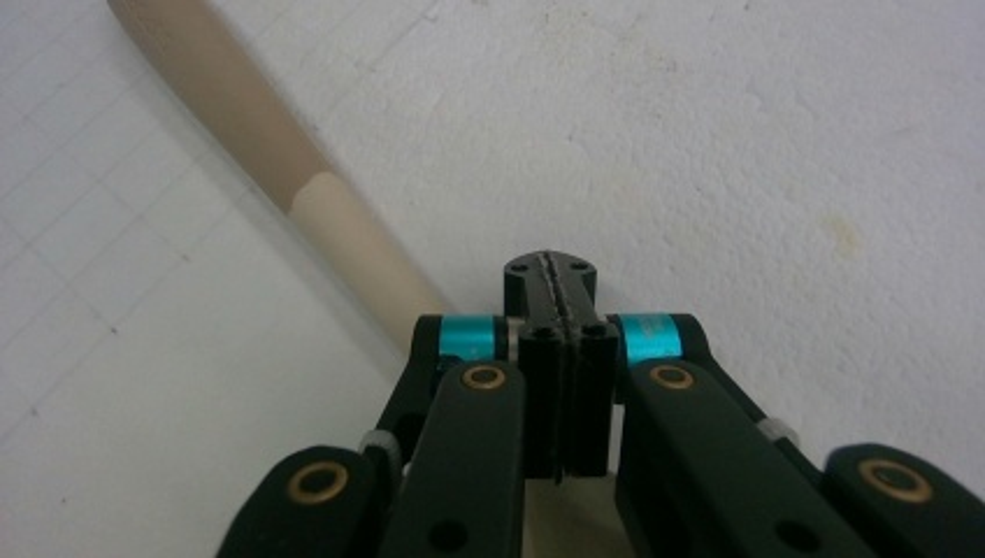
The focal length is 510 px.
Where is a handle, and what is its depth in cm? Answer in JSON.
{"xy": [279, 175], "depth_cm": 12.9}
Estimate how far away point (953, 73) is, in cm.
12.2
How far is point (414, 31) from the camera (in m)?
0.145
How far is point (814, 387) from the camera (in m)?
0.100
